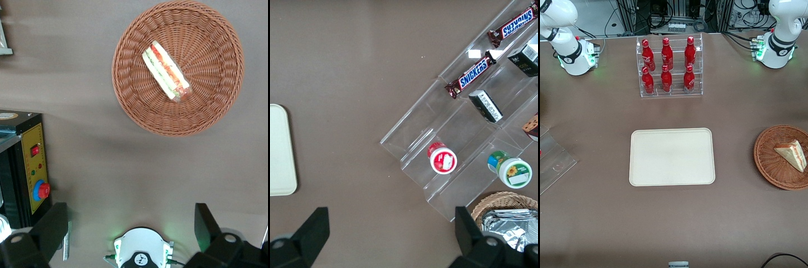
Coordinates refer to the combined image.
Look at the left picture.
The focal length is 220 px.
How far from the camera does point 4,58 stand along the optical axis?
0.569 m

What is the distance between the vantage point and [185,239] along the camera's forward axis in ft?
2.335

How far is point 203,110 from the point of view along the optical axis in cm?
53.5

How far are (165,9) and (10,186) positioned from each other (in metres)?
0.536

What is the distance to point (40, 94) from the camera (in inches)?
23.31

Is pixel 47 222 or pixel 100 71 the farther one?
pixel 100 71

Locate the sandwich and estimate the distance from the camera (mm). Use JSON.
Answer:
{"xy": [167, 71], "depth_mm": 453}

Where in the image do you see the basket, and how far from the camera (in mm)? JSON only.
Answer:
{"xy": [212, 98], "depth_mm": 528}

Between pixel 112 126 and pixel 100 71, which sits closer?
pixel 100 71

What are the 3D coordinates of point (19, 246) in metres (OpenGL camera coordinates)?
(-0.052, -0.052, -0.102)

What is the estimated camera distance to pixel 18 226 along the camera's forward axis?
592 mm

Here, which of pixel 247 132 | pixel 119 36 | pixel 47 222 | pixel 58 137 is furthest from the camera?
pixel 58 137

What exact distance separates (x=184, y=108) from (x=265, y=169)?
0.982 feet

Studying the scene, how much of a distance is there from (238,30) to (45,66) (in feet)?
1.565

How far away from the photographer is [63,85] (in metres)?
0.576

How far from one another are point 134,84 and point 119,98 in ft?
0.191

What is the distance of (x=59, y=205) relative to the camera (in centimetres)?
14.3

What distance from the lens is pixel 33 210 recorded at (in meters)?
0.595

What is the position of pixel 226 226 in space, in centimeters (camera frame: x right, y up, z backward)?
(30.0, -30.2, -67.7)
